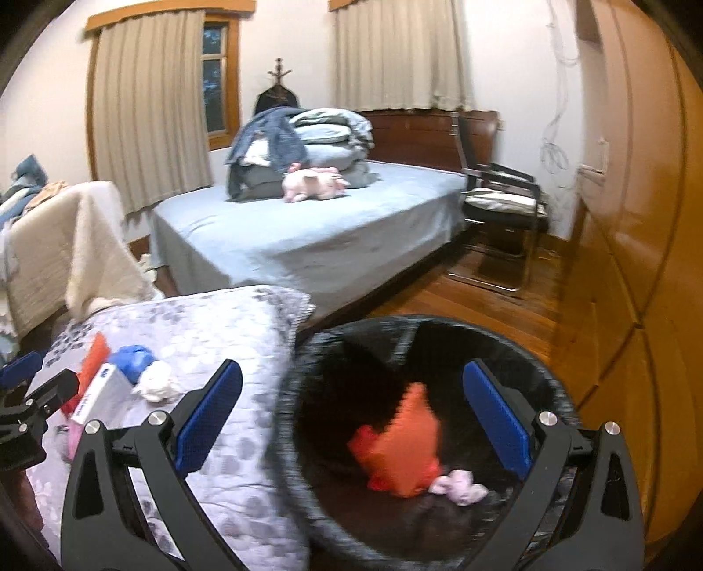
more remote of the surface at x=168, y=170 and the pink wad at pixel x=462, y=480: surface at x=168, y=170
closer to camera (the bin at pixel x=439, y=327 vs the plush pig at pixel x=314, y=185): bin
spatial distance the plush pig at pixel x=314, y=185 to the chair at pixel x=501, y=202 (cm): 92.5
camera-to-chair at pixel x=501, y=202 distance (cm): 115.5
the bed at pixel x=316, y=233 camera depth (cm): 85.4
the surface at x=570, y=282 vs the surface at x=565, y=275 nearer camera: surface at x=570, y=282
